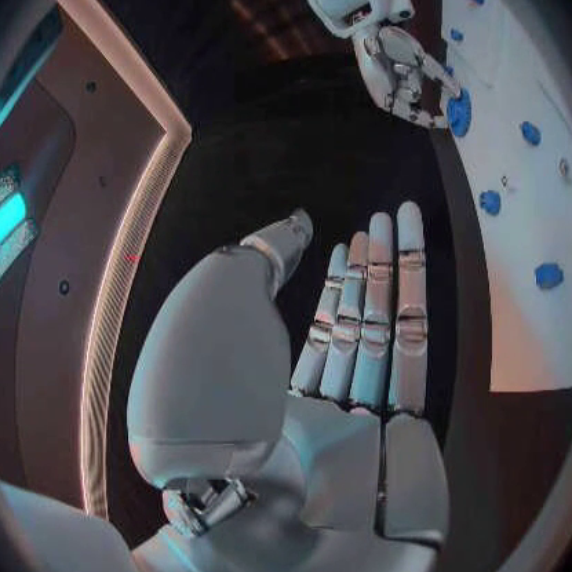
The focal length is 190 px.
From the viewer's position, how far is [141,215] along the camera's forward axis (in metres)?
1.00

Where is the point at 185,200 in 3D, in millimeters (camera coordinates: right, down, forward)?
(-614, -422, 996)

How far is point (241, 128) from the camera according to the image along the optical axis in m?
1.01

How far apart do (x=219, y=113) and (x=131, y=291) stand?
4.138ft

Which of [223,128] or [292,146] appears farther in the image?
[223,128]

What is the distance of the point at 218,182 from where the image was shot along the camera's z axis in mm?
921

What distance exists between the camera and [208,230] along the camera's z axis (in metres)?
0.84

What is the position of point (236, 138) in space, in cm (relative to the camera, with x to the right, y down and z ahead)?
(-30.3, -73.1, 99.1)

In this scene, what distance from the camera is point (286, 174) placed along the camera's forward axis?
76.3 centimetres

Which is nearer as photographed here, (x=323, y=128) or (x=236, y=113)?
(x=323, y=128)

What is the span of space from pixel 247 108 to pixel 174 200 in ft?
2.37

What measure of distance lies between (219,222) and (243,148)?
40.9 centimetres

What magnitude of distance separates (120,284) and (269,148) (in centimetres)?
112.7

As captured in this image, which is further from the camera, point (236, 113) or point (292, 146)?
point (236, 113)

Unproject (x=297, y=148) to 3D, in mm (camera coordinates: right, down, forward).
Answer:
(54, -518, 785)

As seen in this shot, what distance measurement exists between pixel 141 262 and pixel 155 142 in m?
0.73

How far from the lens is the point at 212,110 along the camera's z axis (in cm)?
117.5

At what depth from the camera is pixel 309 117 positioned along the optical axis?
81.8cm

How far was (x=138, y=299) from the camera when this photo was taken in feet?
3.04

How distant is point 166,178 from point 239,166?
2.266 ft

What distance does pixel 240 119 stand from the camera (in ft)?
3.45
